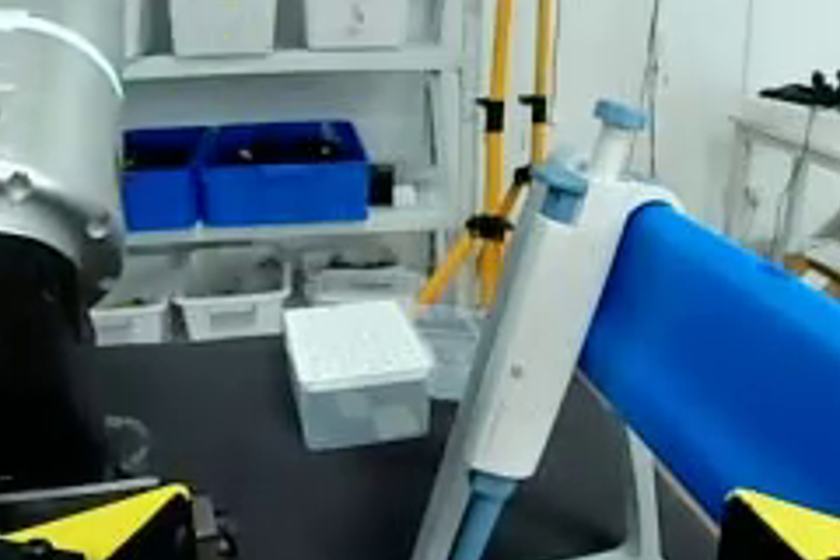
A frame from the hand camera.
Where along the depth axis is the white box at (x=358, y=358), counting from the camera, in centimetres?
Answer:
56.7 centimetres
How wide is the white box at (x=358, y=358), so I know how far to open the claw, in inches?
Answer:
4.1 inches
